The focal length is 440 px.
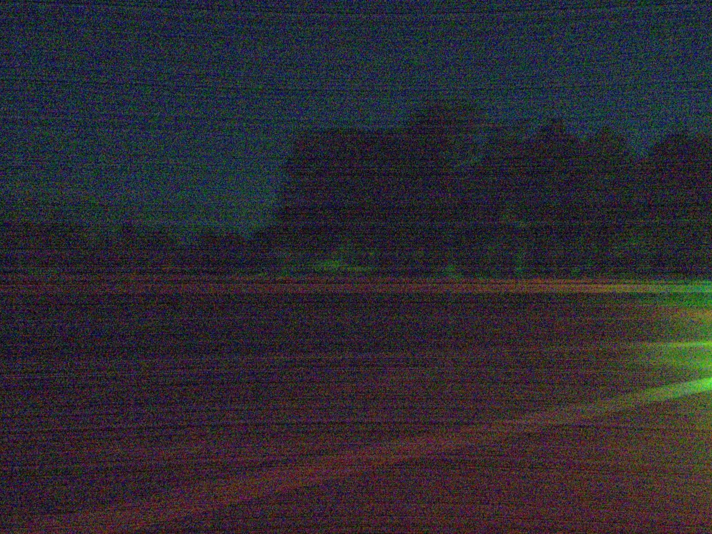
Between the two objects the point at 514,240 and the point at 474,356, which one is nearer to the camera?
the point at 474,356

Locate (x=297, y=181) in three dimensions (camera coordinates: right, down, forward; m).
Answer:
(-5.11, -7.34, 39.57)

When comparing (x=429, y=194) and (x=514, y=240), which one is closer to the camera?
(x=429, y=194)

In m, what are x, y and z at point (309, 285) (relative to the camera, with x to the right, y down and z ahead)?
(-1.52, 0.60, 14.78)

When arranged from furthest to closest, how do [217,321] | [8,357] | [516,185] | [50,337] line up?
[516,185]
[217,321]
[50,337]
[8,357]

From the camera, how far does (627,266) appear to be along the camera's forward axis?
41346 millimetres

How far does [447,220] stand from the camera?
102 ft

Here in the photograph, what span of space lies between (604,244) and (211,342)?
41.5 m

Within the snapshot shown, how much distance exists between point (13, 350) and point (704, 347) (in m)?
12.0

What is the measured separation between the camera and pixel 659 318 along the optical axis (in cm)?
1244

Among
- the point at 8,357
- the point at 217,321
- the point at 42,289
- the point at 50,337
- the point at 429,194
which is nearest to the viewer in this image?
the point at 8,357

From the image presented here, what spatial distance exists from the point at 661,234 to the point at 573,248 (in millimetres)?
10911

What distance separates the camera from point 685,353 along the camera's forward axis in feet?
23.9

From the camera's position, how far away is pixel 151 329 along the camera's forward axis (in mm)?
8976

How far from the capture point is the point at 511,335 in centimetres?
884

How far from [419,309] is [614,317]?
5.73m

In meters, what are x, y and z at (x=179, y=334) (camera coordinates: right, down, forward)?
(-3.29, 1.21, 8.47)

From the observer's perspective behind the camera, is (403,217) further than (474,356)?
Yes

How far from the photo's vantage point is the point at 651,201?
139ft

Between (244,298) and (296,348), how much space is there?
25.5 feet

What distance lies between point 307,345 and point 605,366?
4.72m

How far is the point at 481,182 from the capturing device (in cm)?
3490

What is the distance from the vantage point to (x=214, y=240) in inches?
1444
